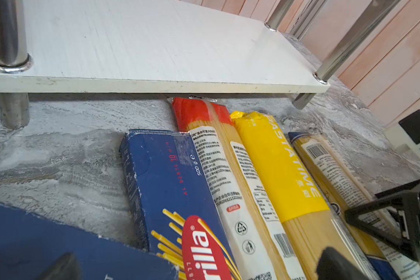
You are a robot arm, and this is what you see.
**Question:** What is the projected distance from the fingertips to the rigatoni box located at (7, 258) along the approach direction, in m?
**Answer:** 0.014 m

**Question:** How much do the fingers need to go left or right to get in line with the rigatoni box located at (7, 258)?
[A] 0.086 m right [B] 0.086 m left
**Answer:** B

